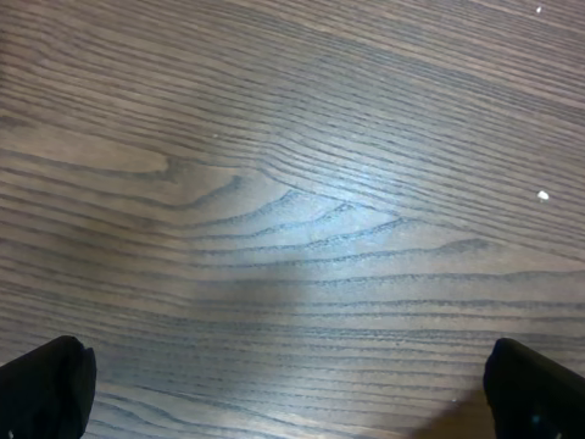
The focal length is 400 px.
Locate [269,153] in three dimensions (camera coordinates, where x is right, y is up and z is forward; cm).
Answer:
(-1.3, 3.6, 21.6)

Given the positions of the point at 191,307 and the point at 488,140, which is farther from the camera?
the point at 488,140

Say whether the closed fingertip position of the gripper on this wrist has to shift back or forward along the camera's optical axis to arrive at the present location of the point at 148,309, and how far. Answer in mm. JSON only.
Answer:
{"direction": "forward", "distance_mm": 110}

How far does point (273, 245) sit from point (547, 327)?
0.172 meters

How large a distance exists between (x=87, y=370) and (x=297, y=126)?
16.2 cm

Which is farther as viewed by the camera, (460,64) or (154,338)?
(460,64)

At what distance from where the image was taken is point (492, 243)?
0.236m

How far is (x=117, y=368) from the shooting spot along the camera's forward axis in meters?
0.202

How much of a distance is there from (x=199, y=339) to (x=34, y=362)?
139 millimetres

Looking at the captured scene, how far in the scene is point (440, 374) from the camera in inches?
9.06

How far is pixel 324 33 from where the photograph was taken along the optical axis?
221 millimetres

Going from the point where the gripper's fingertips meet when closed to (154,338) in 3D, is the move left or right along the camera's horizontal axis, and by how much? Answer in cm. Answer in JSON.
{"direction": "left", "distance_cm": 6.8}

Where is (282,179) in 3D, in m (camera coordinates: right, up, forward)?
(-0.006, 0.022, 0.216)

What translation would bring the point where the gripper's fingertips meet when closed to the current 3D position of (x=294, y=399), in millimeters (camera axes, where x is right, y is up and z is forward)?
(6, -65, 122)

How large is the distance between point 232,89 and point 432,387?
0.202 meters

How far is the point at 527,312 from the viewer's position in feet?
0.783

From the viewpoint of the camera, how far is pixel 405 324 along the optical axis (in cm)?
22.7

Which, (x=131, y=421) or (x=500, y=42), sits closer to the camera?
(x=131, y=421)

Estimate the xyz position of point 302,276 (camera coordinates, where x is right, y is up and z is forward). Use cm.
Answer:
(0.5, -3.1, 21.8)

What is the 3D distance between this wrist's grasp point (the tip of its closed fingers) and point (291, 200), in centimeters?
13.0

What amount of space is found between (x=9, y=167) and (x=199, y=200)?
97 mm

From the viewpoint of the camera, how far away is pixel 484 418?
9.21 inches

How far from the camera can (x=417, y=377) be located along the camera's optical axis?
0.228m

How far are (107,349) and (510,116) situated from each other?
261mm

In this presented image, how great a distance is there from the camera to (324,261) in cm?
22.0
